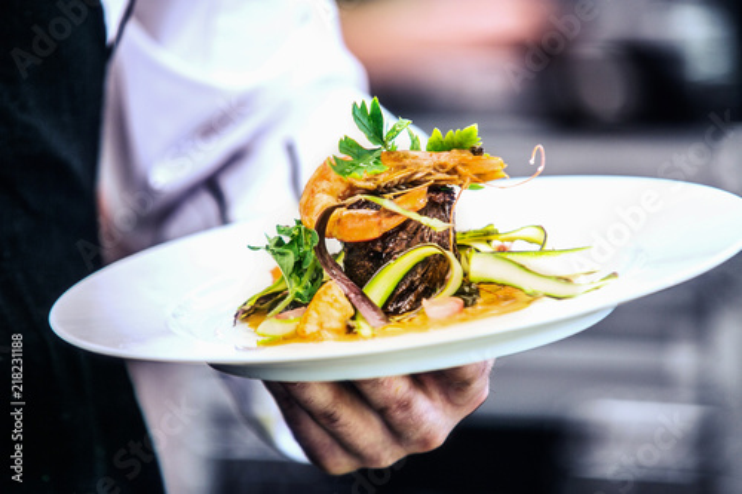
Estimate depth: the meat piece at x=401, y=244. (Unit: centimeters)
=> 45.2 cm
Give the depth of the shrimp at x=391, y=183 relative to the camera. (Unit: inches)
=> 17.3 in
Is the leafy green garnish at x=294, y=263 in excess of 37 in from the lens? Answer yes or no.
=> no
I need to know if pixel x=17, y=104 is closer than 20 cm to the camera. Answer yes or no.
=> no
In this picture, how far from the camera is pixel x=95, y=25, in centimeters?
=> 50.7 cm
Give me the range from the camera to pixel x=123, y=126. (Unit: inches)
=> 23.3 in
